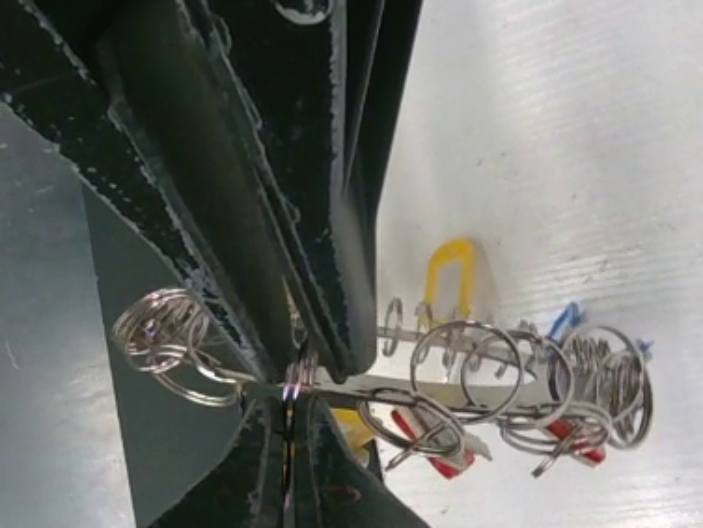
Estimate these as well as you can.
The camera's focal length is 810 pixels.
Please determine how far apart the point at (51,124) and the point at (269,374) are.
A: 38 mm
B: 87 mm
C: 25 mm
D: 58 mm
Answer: D
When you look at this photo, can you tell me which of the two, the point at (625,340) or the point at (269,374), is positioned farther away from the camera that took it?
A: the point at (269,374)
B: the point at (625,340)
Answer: B
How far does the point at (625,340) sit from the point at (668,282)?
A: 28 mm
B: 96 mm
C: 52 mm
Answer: A
